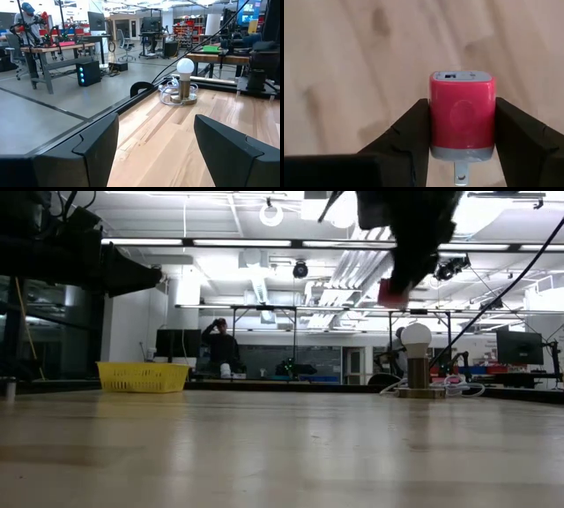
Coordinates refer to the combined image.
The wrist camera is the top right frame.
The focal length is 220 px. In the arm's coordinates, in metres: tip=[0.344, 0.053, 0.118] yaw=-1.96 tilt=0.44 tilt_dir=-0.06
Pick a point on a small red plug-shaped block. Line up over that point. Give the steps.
Small red plug-shaped block: pixel (463, 112)
Where the gripper would land: (466, 107)
Offset right in the image ≈ 0.000 m
Offset up in the image ≈ 0.001 m
Image right, in the arm's axes = (cos(yaw), sin(yaw)) = (cos(-1.96), sin(-1.96)) = (-0.379, -0.925)
Image up, in the arm's axes = (-sin(yaw), cos(yaw)) = (0.925, -0.379)
Move = offset right × image right + offset up × image up = 0.000 × (-0.379, -0.925) + 0.001 × (0.925, -0.379) = (0.001, 0.000) m
Target = tip + move = (0.344, 0.053) + (0.001, 0.000) = (0.345, 0.053) m
Length of the move = √(0.001² + 0.000²) = 0.001 m
Already lined up (within 0.02 m)? 0.001 < 0.02, so yes
